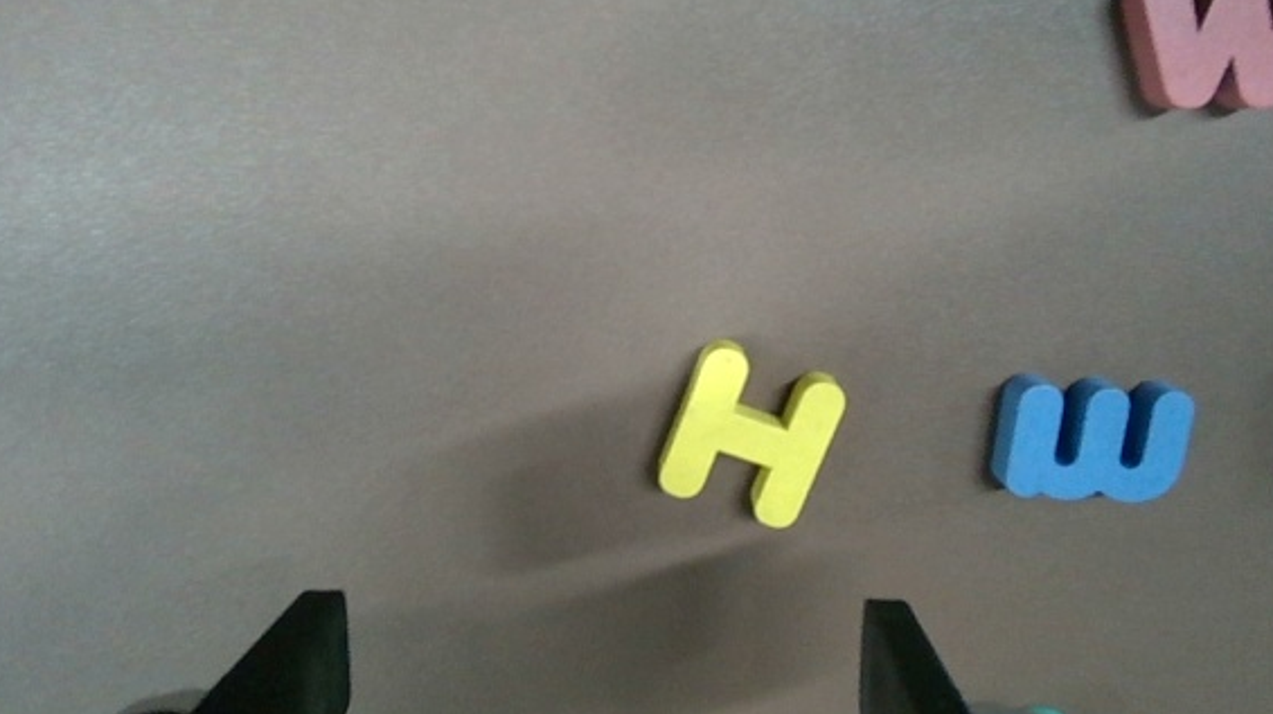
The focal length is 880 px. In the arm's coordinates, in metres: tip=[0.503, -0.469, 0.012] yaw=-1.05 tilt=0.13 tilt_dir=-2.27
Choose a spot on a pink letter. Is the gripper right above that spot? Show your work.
Pink letter: pixel (1242, 55)
Spot straight below the gripper: (607, 585)
Gap right in the image ≈ 0.120 m
Gap up in the image ≈ 0.105 m
Image right, in the arm's axes = (cos(yaw), sin(yaw)) = (cos(-1.05), sin(-1.05)) = (0.498, -0.867)
Image up, in the arm's axes = (-sin(yaw), cos(yaw)) = (0.867, 0.498)
Move = gap right × image right + gap up × image up = 0.120 × (0.498, -0.867) + 0.105 × (0.867, 0.498) = (0.151, -0.052) m
Goal = tip + move = (0.503, -0.469) + (0.151, -0.052) = (0.654, -0.521) m
Length of the move = √(0.151² + (-0.052)²) = 0.160 m
Lined up (within 0.02 m)? 0.160 ≥ 0.02, so no
